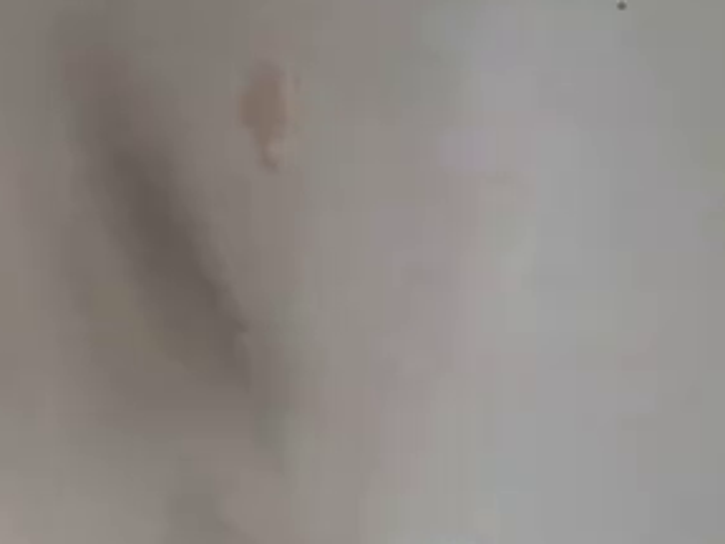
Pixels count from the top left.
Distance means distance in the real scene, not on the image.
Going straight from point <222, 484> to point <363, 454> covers 11.7 cm.
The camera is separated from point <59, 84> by 54.7 cm.
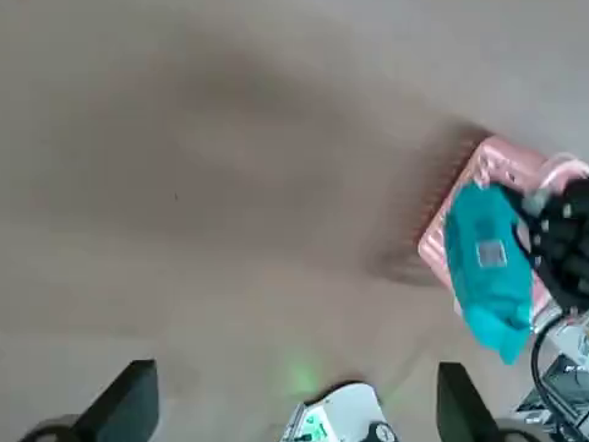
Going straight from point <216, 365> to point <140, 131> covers 39.9 cm.
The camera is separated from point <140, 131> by 52.5 cm.
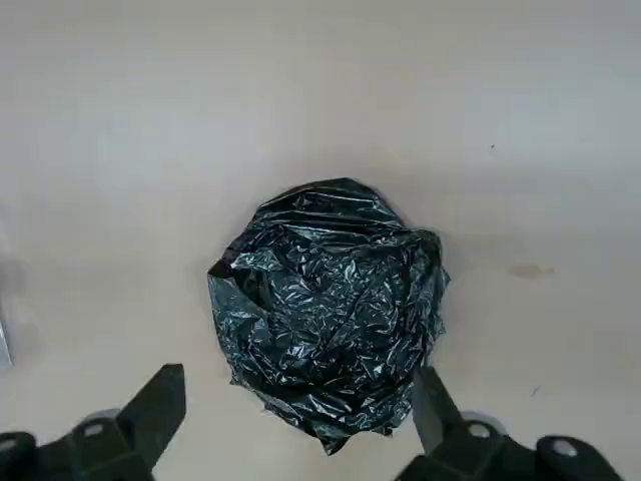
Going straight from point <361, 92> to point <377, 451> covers 56.6 cm.
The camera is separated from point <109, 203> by 55.4 cm.
